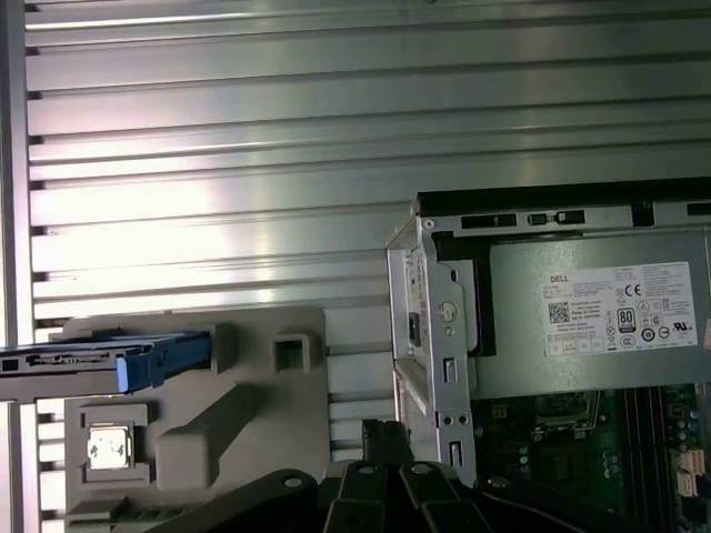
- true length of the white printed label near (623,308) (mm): 76
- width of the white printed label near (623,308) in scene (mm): 42
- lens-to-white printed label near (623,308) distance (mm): 218
